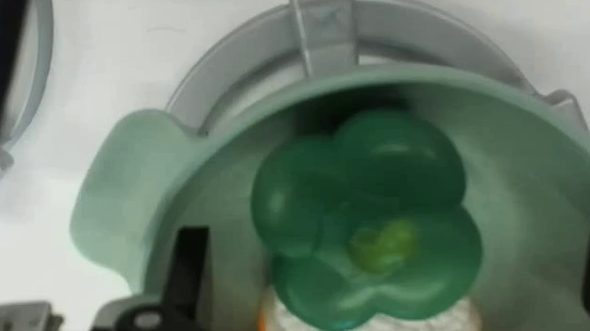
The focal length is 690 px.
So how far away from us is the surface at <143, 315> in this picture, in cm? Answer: 11.4 centimetres.
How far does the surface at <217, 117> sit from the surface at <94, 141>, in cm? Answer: 4.4 centimetres.
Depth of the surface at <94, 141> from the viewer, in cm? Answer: 22.8 centimetres.
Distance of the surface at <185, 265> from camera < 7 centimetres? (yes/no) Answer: No.
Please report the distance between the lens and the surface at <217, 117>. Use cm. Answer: 21.7 centimetres.
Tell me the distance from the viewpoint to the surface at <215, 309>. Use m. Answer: 0.167 metres.
